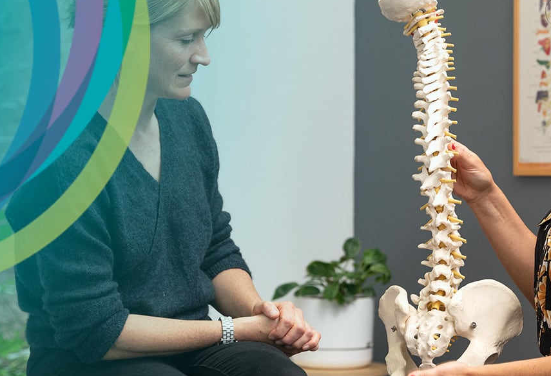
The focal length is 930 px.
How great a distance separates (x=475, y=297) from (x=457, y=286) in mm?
41

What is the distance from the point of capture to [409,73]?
303cm

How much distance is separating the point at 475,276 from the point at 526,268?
120 cm

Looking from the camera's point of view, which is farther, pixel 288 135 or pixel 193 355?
pixel 288 135

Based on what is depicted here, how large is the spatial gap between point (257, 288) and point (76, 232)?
5.56 ft

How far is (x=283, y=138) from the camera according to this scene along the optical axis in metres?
3.09

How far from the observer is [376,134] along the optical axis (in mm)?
3190

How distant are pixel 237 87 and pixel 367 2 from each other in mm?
590

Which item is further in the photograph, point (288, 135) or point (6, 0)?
point (288, 135)

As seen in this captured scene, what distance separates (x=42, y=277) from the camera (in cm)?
140

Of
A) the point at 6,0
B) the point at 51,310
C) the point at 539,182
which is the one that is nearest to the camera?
the point at 51,310

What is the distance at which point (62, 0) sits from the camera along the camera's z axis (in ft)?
6.26

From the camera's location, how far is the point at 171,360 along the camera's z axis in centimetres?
148

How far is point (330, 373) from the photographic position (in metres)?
2.77

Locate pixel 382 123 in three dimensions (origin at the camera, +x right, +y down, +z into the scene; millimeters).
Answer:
(366, -220, 3161)

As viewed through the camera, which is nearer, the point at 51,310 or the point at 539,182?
the point at 51,310

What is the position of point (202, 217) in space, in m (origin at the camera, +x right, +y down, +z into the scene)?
(-0.13, 0.05, 1.59)

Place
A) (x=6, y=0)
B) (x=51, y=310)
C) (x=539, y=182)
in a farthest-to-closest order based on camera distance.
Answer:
(x=539, y=182), (x=6, y=0), (x=51, y=310)

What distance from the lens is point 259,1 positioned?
300 centimetres

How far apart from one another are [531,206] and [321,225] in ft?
2.58

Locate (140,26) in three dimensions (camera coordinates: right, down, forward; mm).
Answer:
(-226, -272, 1551)

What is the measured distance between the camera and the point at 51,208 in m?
1.41

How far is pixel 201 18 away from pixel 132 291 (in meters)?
0.46
